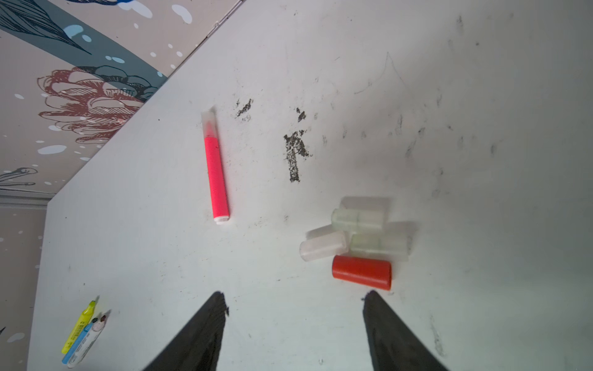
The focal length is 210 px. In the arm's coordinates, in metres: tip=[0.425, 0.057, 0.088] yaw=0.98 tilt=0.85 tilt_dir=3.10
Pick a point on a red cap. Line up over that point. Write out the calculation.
Red cap: at (369, 272)
Going straight down, the gripper lands at: (338, 276)
Error right in the image ≈ 0.021 m
Error up in the image ≈ 0.004 m
Image right, in the arm's axes = (cos(yaw), sin(yaw)) = (cos(0.98), sin(0.98)) = (0.557, 0.830)
Image up, in the arm's axes = (-sin(yaw), cos(yaw)) = (-0.830, 0.557)
Move = error right × image right + error up × image up = 0.021 × (0.557, 0.830) + 0.004 × (-0.830, 0.557) = (0.008, 0.020) m
Goal = tip + move = (0.425, 0.057) + (0.008, 0.020) = (0.433, 0.077) m
Distance to move = √(0.008² + 0.020²) = 0.022 m
Lined up already (within 0.02 m)? 0.022 ≥ 0.02, so no
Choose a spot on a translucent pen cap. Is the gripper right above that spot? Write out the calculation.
Translucent pen cap: at (208, 119)
Going straight down, the gripper lands at: (338, 276)
Error right in the image ≈ -0.164 m
Error up in the image ≈ 0.162 m
Image right, in the arm's axes = (cos(yaw), sin(yaw)) = (cos(0.98), sin(0.98)) = (0.557, 0.830)
Image up, in the arm's axes = (-sin(yaw), cos(yaw)) = (-0.830, 0.557)
Move = error right × image right + error up × image up = -0.164 × (0.557, 0.830) + 0.162 × (-0.830, 0.557) = (-0.226, -0.046) m
Goal = tip + move = (0.425, 0.057) + (-0.226, -0.046) = (0.199, 0.011) m
Distance to move = √((-0.226)² + (-0.046)²) = 0.231 m
Lined up (within 0.02 m)? 0.231 ≥ 0.02, so no
